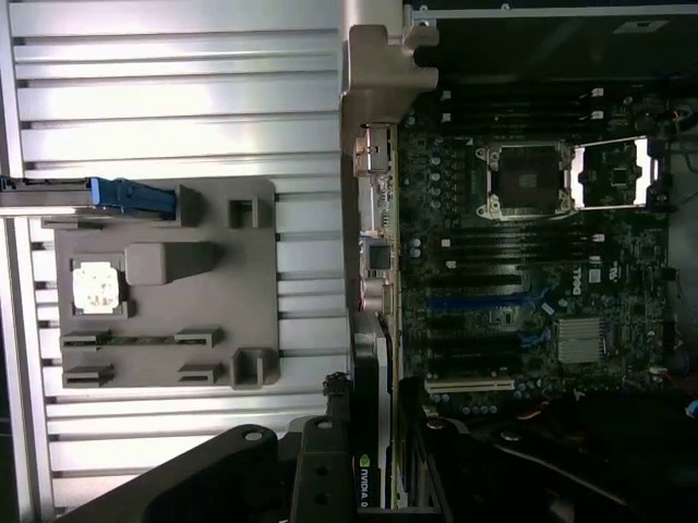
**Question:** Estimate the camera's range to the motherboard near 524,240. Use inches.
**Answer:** About 16.4 inches.

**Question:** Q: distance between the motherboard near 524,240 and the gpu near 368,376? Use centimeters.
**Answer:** Approximately 33.1 centimeters.

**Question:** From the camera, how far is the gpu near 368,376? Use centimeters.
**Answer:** It's about 13.6 centimeters away.

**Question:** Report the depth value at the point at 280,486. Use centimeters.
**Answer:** The camera is 10.0 centimeters from the point at 280,486.

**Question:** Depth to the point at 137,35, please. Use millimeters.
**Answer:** About 415 millimeters from the camera.

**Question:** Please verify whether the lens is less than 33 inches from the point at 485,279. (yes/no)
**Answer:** Yes.

